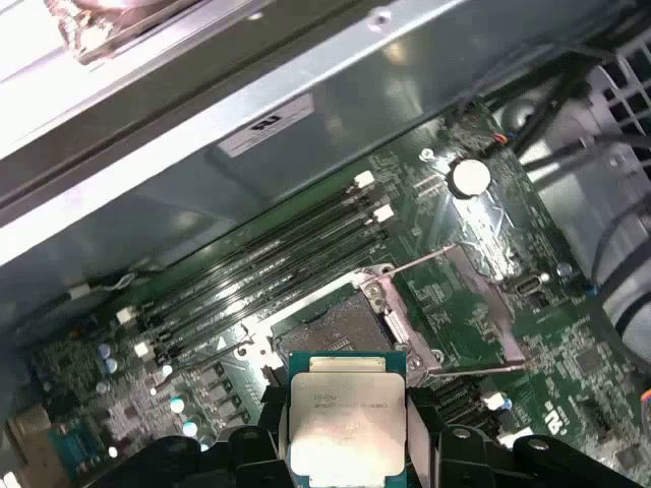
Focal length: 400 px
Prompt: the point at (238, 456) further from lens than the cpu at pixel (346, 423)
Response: No

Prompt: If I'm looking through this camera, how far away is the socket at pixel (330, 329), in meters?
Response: 0.228 m

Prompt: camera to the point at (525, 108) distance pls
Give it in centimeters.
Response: 23.3 cm

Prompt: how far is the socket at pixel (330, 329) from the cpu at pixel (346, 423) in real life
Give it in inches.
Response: 3.4 in

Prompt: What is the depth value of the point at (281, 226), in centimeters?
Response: 23.1 cm

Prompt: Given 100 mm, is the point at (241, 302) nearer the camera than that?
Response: No

